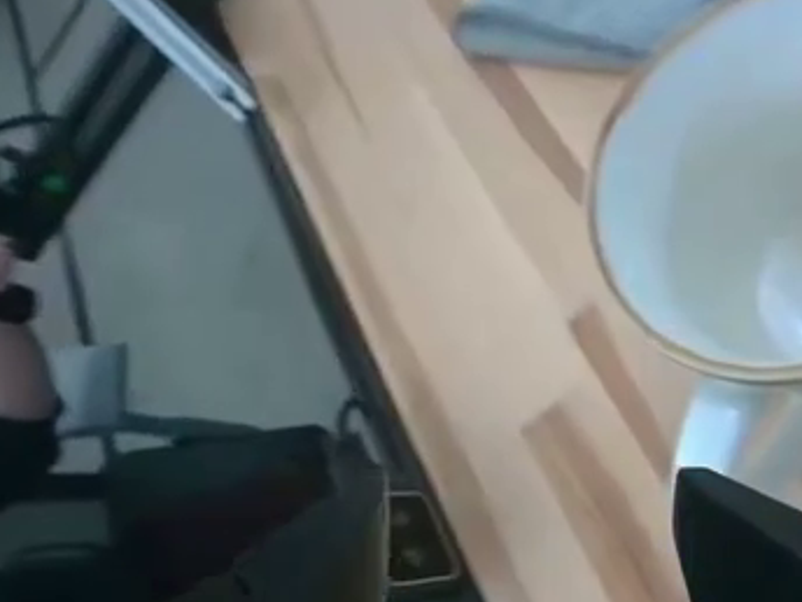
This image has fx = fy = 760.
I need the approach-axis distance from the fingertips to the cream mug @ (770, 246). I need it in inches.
7.1
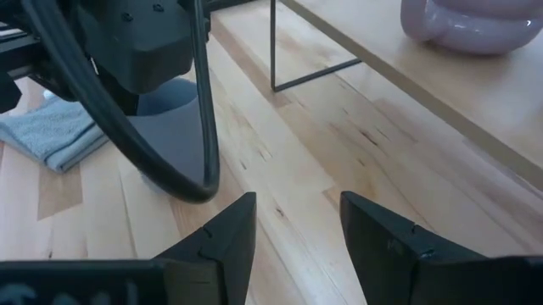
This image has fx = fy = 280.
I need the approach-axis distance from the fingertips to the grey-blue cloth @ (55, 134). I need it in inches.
9.8
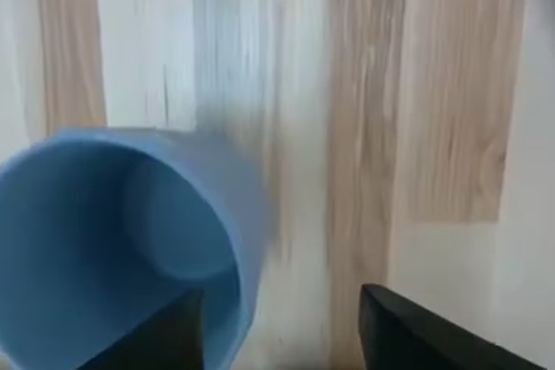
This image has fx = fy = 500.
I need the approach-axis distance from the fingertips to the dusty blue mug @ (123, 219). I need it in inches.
5.1
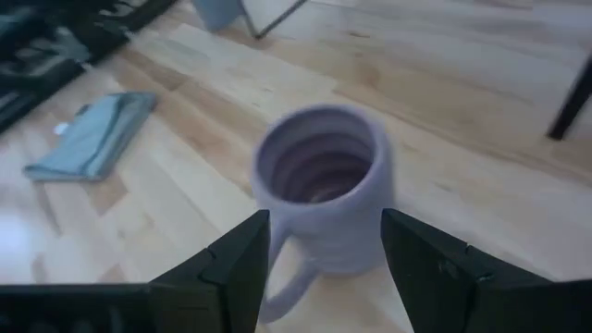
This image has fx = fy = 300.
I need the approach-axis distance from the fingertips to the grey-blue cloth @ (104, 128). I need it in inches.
12.6
